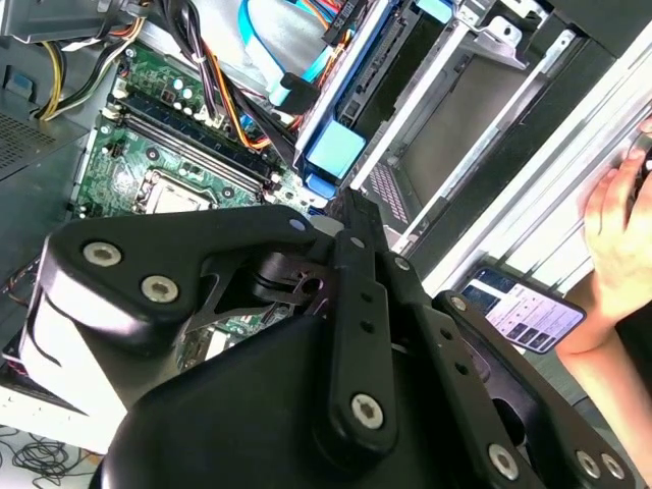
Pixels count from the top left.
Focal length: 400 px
Q: Estimate the real-world distance between point x=163, y=151 and point x=415, y=138. Measure in mm. Reply in plain English.
A: I get 231 mm.
Q: Report the depth value at point x=304, y=220. Measure in mm. Reply in plain English.
A: The depth is 118 mm.
Q: closer one? point x=163, y=151 / point x=378, y=297
Reply in plain English.
A: Point x=378, y=297 is closest.
Q: Looking at this photo, would you say point x=415, y=138 is nearer to the camera than point x=275, y=438? (yes/no)
A: No
Q: How far does the camera sit from point x=148, y=277 in mm? Reply in plain English.
A: Roughly 71 mm from the viewpoint.
Q: Work out how far point x=136, y=126 is from the camera's viewpoint. Measure in mm. Reply in plain English.
A: That's 341 mm.
